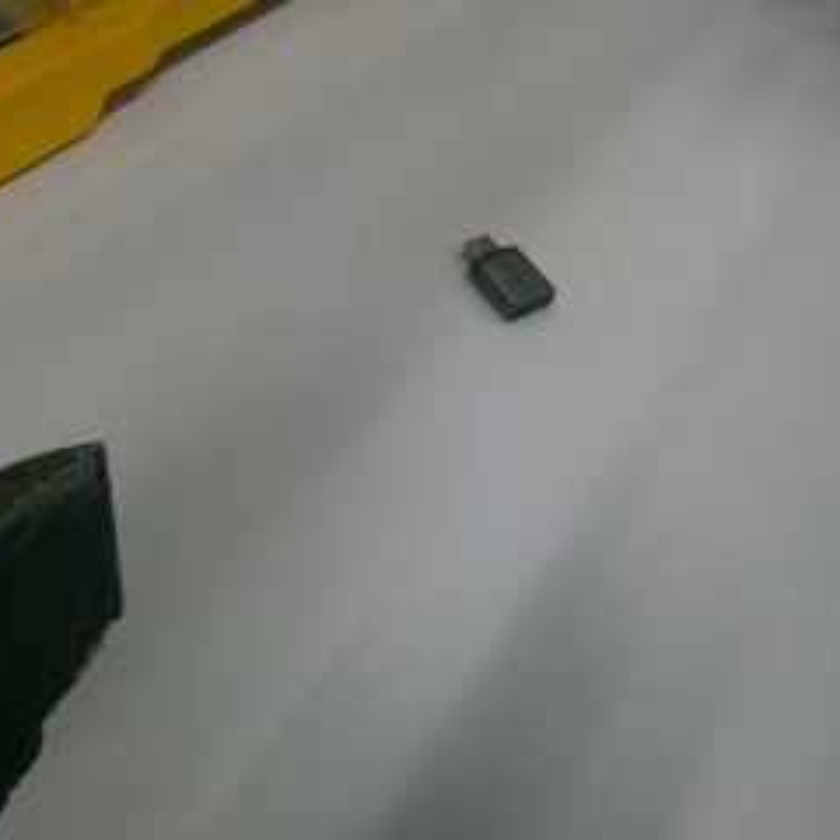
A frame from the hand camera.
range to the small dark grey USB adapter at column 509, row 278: 20 centimeters
